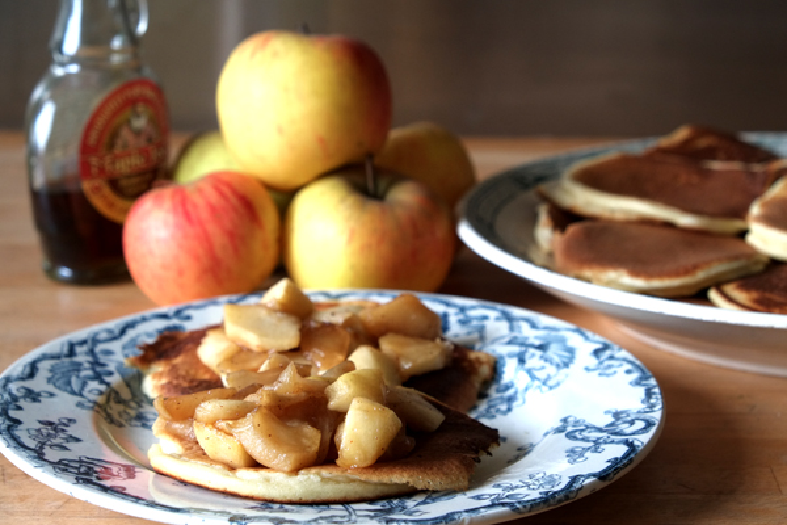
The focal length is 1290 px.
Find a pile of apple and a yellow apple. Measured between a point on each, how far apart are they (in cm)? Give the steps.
Pile of apple: pixel (302, 181), depth ≈ 62.3 cm
Yellow apple: pixel (302, 105), depth ≈ 59.8 cm
Difference in the image plane ≈ 3.4 cm
Depth difference = 62.3 − 59.8 = 2.5 cm
Distance = √(difference in the image plane² + depth difference²) = √(3.4² + 2.5²) = 4.2 cm
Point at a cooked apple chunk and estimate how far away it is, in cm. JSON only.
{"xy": [277, 440], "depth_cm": 39.3}
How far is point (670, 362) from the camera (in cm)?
53.7
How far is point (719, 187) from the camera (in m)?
0.63
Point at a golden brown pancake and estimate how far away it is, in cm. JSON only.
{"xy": [335, 481], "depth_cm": 38.9}
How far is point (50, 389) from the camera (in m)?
0.46
